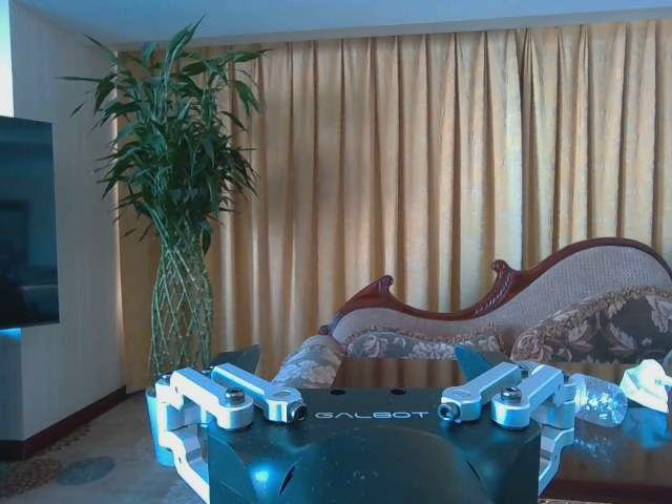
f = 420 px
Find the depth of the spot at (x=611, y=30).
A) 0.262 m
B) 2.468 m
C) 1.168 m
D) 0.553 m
B

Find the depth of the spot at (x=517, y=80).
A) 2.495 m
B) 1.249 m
A

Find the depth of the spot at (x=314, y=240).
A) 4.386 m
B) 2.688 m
B

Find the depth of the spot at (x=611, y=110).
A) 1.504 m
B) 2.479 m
B

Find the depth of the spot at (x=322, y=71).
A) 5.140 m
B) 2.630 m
B

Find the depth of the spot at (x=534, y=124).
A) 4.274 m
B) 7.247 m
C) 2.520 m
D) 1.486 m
C

